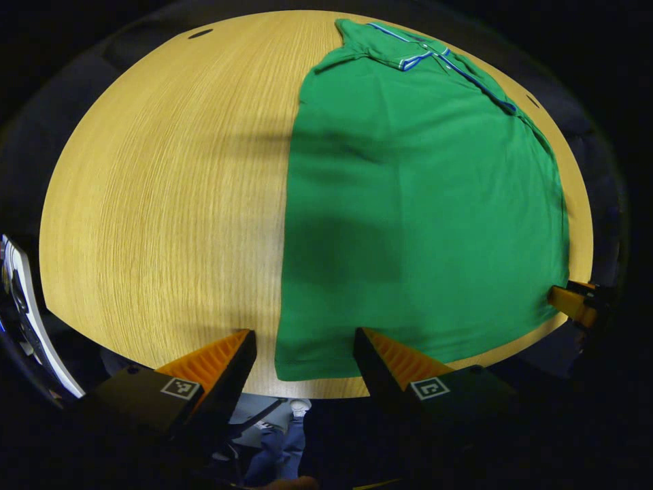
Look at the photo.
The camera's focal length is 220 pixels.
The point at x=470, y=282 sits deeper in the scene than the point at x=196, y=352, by 5.0 centimeters.
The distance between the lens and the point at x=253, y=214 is 13.4 centimeters.
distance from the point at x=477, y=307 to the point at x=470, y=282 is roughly 2.9 centimeters
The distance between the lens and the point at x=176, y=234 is 12.7 centimeters.
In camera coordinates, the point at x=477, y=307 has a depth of 14.2 centimeters.
